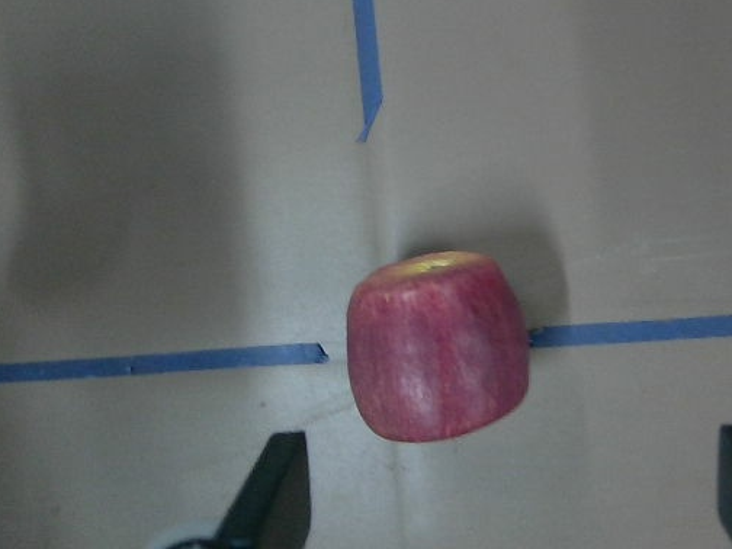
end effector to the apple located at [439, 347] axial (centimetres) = 9.8
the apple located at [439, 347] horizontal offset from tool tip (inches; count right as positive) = -0.8
